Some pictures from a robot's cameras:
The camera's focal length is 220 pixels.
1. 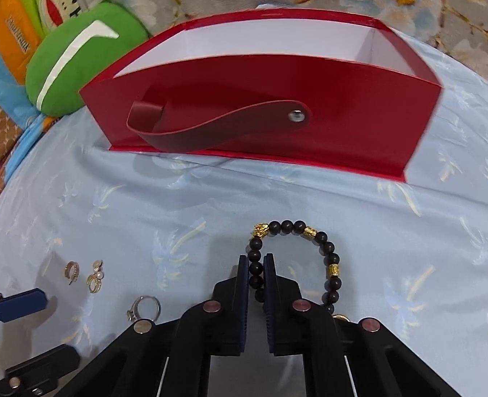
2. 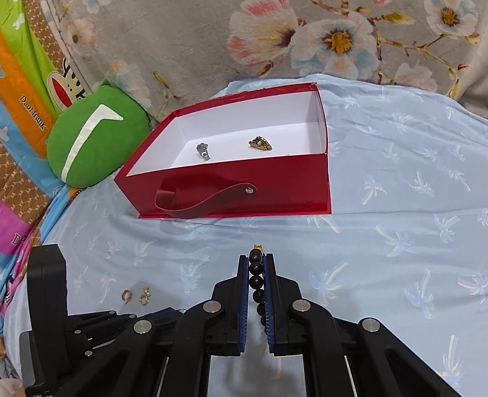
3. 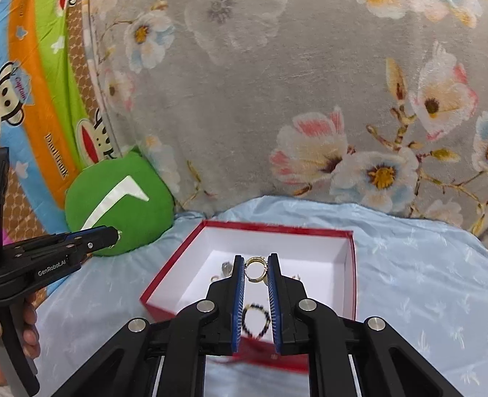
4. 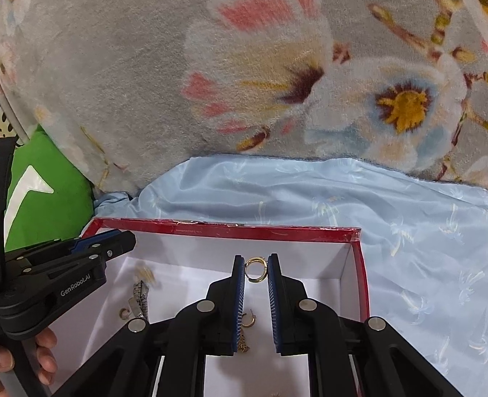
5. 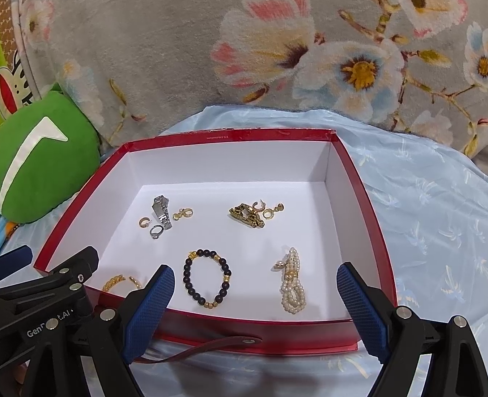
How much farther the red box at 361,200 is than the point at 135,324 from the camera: 12 centimeters.
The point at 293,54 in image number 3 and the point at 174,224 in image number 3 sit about 58 centimeters from each other.
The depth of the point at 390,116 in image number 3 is 35 centimeters.
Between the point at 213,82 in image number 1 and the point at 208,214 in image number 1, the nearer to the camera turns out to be the point at 213,82 in image number 1.
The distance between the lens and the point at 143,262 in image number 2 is 30 centimeters.
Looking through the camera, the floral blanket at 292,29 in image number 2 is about 39 centimeters away.
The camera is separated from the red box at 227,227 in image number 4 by 21 centimeters.
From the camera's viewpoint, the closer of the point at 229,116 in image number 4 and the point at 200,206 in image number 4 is the point at 229,116 in image number 4.
